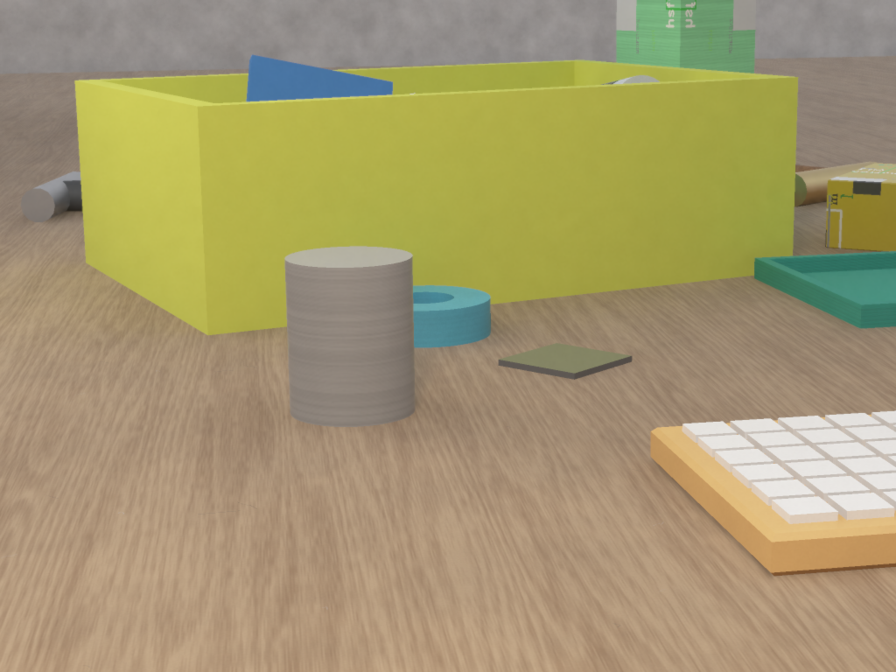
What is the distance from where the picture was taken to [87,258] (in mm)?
1104

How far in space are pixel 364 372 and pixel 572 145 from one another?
30.8 cm

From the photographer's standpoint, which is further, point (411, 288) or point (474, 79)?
point (474, 79)

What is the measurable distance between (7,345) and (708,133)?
424 mm

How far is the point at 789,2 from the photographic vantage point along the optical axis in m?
3.46

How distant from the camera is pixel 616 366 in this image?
2.616 feet

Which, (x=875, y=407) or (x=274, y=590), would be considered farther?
(x=875, y=407)

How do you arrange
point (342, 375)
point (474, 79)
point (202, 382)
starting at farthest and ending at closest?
1. point (474, 79)
2. point (202, 382)
3. point (342, 375)

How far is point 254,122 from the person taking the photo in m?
0.87

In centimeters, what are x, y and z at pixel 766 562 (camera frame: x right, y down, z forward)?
(9.9, 7.1, 52.0)

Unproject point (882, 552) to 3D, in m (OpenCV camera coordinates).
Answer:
(0.136, 0.068, 0.523)

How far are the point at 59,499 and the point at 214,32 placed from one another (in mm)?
2833

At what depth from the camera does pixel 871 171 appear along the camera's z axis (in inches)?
45.60

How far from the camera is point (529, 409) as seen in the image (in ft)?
2.37

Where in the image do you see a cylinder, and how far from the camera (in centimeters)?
(350, 335), 68.9 centimeters

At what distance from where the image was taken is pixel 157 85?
109.3 centimetres

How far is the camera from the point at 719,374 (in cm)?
78.0

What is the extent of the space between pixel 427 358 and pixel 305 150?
14.3 centimetres
